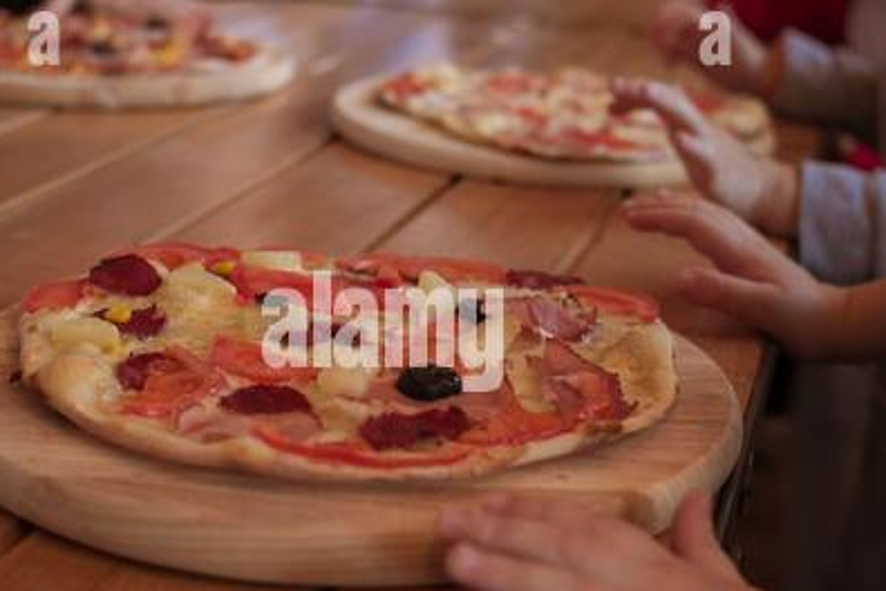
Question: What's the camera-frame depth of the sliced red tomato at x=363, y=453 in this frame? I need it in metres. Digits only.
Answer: 0.756

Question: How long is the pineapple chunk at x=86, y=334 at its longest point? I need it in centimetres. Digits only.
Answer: 2.7

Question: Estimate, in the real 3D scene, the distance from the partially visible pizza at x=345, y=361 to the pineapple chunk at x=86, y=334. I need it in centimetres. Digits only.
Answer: 10.1

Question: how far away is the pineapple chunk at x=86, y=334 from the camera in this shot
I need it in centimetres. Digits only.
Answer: 84.1

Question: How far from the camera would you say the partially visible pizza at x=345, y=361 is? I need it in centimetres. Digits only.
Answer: 83.0

